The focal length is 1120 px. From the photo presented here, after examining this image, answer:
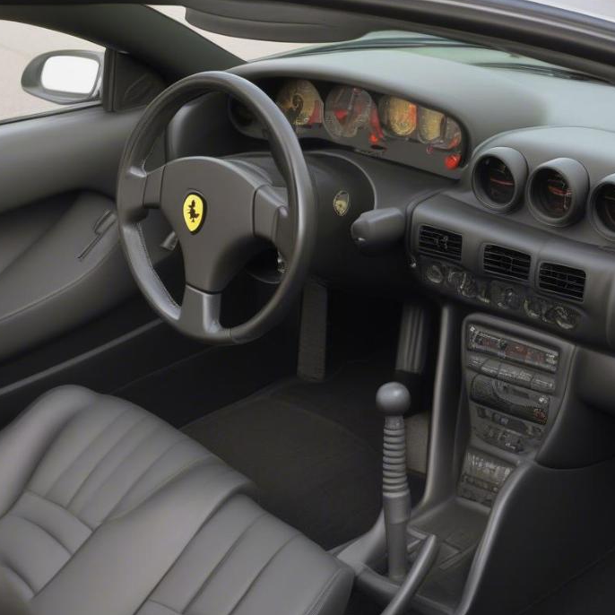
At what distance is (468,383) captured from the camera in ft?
7.85

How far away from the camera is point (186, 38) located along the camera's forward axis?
2658 millimetres

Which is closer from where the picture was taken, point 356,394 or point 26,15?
point 26,15

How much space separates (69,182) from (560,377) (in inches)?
49.3

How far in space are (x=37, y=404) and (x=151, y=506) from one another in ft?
1.29

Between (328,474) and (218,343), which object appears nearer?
(218,343)

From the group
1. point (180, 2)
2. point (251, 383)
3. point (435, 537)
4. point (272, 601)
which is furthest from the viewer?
point (251, 383)

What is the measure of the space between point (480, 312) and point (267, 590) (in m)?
0.84

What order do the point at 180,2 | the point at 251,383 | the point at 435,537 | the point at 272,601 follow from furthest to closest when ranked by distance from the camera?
the point at 251,383, the point at 435,537, the point at 272,601, the point at 180,2

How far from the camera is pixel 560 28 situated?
1.15 metres

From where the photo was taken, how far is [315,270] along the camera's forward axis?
2.53m

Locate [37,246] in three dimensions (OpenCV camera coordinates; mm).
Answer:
(-653, -148, 2704)

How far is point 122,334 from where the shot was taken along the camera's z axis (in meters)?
2.82

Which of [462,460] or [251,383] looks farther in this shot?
[251,383]

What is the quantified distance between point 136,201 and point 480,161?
67 centimetres

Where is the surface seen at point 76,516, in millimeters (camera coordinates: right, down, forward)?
(-405, 367, 1948)

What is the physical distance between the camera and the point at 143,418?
6.90ft

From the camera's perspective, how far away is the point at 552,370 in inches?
87.6

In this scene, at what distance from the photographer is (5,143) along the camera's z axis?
258 cm

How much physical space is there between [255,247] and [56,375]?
2.97 feet

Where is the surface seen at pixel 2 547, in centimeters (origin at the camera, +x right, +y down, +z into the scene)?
(-53, 41, 191)

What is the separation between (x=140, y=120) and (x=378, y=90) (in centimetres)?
51

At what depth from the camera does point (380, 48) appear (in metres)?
2.56
